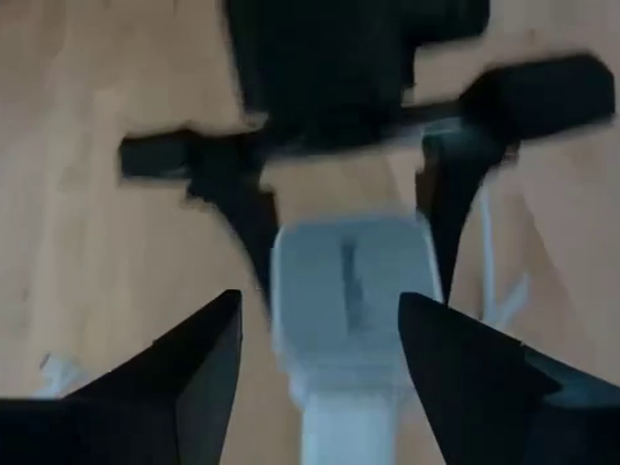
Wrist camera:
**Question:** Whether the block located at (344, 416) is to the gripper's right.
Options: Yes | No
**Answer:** Yes

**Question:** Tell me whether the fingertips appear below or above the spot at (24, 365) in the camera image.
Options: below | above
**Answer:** above

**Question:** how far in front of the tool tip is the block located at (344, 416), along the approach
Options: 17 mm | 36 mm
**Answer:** 17 mm

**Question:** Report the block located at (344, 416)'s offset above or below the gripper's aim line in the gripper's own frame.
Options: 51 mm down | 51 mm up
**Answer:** 51 mm down

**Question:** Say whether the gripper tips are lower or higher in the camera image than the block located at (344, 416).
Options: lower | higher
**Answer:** higher

